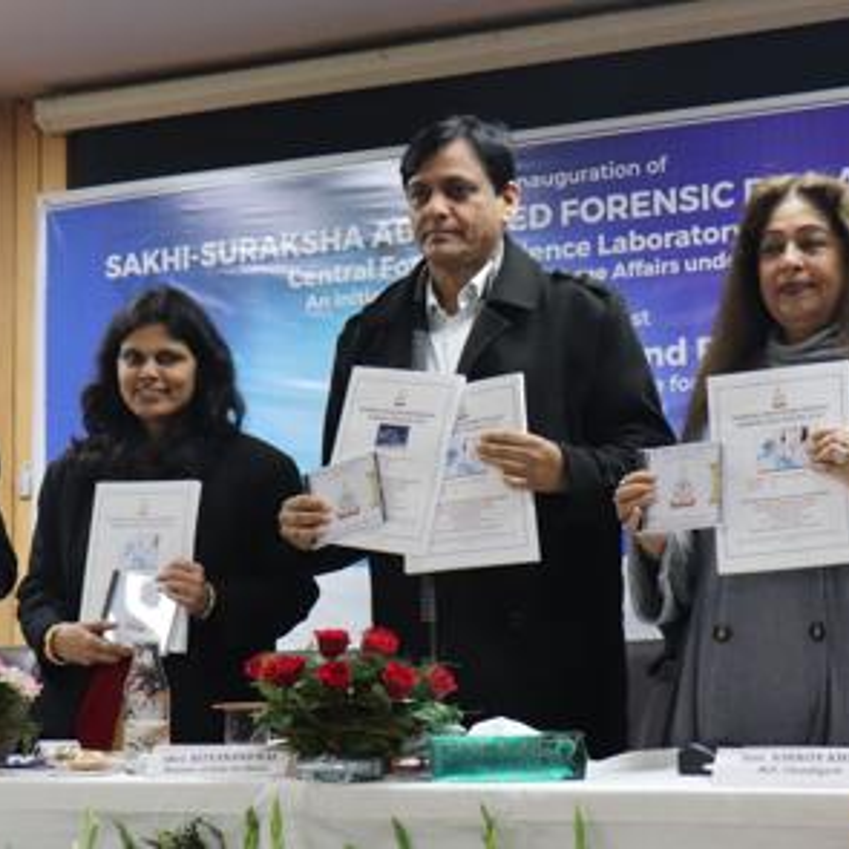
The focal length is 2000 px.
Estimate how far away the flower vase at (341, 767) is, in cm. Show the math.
Opposite edges: (295, 769), (387, 769)
Real size: about 12.5 cm
Apparent size = 387 - 295 = 92 px
Depth = focal length * real size / apparent size = 2000 * 12.5 / 92 = 271.7 cm
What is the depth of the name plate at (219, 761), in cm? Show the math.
Opposite edges: (149, 760), (288, 759)
Real size: about 19.6 cm
Apparent size = sqrt((288 - 149)^2 + (760 - 759)^2) = 139 px
Depth = focal length * real size / apparent size = 2000 * 19.6 / 139 = 282.0 cm
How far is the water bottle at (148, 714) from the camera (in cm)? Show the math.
Opposite edges: (143, 648), (143, 763)
Real size: about 17.9 cm
Apparent size = 763 - 648 = 115 px
Depth = focal length * real size / apparent size = 2000 * 17.9 / 115 = 311.3 cm
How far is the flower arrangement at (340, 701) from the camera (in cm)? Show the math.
Opposite edges: (259, 700), (457, 689)
Real size: about 26.9 cm
Apparent size = sqrt((457 - 259)^2 + (700 - 689)^2) = 198 px
Depth = focal length * real size / apparent size = 2000 * 26.9 / 198 = 271.7 cm
